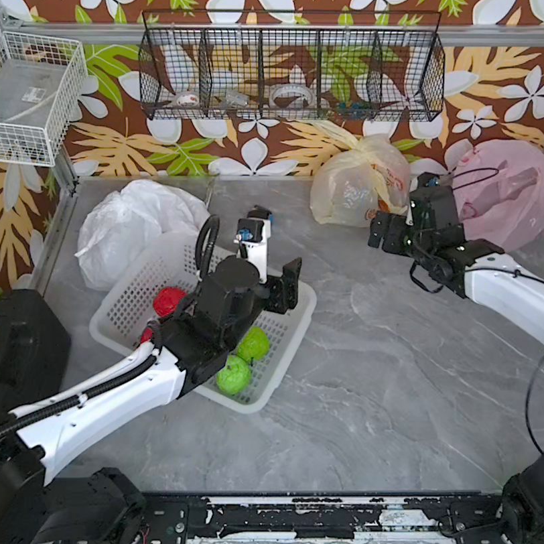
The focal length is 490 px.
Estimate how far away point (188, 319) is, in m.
0.640
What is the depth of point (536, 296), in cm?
55.5
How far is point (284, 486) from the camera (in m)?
0.801
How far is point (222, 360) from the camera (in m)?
0.615
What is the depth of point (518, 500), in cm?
66.7
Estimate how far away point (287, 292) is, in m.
0.731
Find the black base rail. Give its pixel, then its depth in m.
(460, 524), 0.752 m
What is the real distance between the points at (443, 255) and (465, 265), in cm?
4.7
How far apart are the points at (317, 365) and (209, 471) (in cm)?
26.6
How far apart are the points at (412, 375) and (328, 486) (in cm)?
25.2
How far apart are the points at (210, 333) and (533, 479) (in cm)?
45.8
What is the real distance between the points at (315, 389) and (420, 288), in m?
0.285
